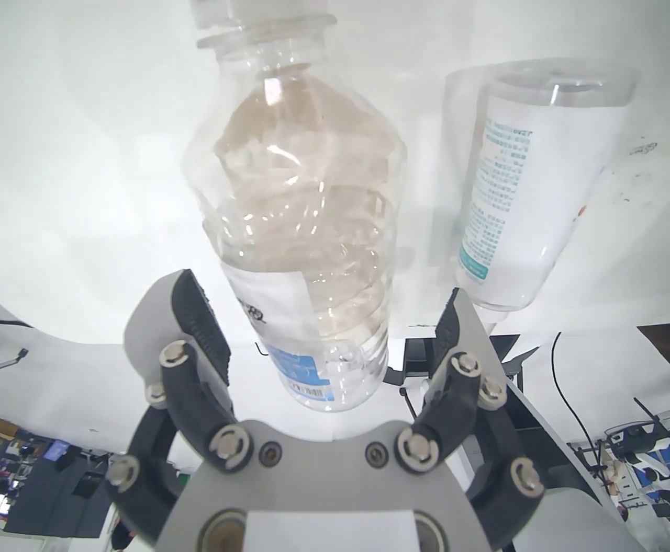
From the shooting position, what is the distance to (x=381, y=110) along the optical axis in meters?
0.092

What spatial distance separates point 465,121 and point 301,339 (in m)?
0.103

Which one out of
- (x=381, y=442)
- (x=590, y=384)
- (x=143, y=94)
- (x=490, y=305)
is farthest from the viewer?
(x=590, y=384)

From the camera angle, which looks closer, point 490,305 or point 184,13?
point 184,13

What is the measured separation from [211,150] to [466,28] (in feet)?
0.336

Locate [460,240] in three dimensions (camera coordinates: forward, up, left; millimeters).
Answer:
(133, 20, -73)

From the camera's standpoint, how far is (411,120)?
0.309ft

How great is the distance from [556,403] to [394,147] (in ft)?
9.194

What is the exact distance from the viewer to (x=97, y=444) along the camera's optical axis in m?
3.172

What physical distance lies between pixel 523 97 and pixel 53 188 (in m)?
0.196

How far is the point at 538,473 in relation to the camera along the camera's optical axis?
6.2 centimetres

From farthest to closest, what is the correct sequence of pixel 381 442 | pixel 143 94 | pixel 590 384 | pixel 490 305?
1. pixel 590 384
2. pixel 490 305
3. pixel 143 94
4. pixel 381 442

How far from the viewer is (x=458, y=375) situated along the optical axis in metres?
0.080

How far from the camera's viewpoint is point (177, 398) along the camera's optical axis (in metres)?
0.070

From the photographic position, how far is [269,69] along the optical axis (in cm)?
8.4

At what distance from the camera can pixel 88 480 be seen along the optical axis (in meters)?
3.130

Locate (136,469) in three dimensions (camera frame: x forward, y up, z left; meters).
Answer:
(0.062, -0.051, 0.050)

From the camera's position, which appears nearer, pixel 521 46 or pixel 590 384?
pixel 521 46

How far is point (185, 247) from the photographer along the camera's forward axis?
0.464ft

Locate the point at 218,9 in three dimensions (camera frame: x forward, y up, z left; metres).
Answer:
(0.072, 0.085, 0.034)

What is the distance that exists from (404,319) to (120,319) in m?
0.223

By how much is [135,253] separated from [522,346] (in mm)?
917
